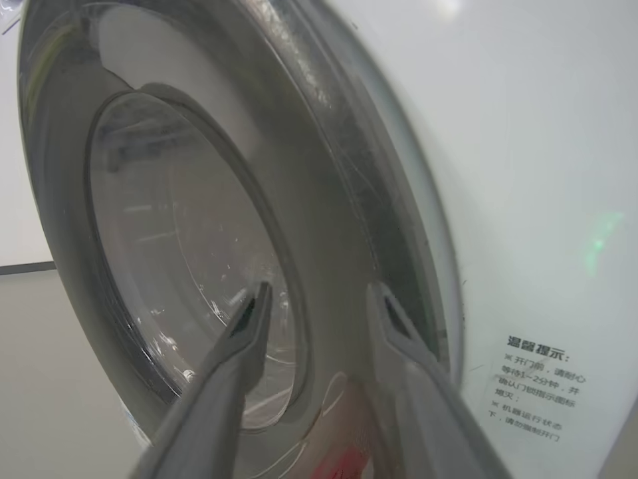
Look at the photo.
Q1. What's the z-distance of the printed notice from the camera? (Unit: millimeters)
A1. 123 millimetres.

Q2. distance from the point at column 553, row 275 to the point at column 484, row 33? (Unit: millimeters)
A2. 82 millimetres.

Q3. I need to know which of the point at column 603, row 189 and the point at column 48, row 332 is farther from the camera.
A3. The point at column 48, row 332.

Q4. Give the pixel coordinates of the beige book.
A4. I'd need a view that shows the beige book, and this one doesn't.

